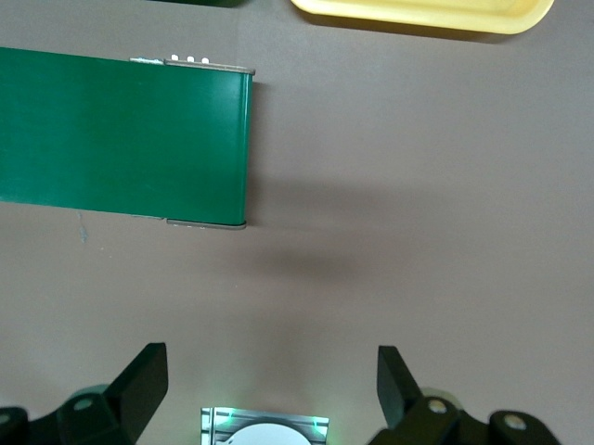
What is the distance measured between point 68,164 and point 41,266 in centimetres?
19.9

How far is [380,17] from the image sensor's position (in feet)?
1.151

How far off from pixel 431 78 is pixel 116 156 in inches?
13.44

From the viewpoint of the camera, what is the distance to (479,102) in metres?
0.399

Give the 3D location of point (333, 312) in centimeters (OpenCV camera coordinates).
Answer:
(4.7, 12.1, 48.9)

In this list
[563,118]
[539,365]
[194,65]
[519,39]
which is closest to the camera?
[194,65]

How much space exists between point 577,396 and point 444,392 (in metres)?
0.196

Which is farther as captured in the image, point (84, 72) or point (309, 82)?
point (309, 82)

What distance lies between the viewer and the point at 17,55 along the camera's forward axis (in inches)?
12.88

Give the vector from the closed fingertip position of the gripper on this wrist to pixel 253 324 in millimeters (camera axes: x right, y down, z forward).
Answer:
(-52, 80, 333)

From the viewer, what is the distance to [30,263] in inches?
18.65

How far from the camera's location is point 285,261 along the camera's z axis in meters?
0.466

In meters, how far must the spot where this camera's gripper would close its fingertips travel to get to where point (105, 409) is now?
0.075

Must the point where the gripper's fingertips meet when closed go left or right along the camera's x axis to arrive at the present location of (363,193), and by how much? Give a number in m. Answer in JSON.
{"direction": "right", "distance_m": 0.088}

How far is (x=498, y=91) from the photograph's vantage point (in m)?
0.395

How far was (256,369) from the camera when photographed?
1.710ft

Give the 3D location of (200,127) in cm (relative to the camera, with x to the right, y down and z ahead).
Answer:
(-9.6, -9.3, 34.6)

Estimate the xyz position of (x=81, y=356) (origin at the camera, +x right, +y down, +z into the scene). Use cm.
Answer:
(-31.9, 19.4, 52.1)

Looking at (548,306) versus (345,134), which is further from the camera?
(548,306)

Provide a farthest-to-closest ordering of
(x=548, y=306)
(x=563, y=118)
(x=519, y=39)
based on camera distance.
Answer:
1. (x=548, y=306)
2. (x=563, y=118)
3. (x=519, y=39)

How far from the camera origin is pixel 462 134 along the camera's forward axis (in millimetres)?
410

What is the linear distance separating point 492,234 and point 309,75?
29.6 cm

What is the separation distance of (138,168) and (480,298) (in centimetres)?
44.8

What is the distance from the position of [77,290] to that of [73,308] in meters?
0.030

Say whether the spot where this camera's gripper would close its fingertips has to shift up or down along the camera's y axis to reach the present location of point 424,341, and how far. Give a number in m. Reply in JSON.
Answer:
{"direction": "down", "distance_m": 0.105}

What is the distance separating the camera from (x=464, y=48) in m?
0.381

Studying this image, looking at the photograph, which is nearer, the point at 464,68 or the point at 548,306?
the point at 464,68
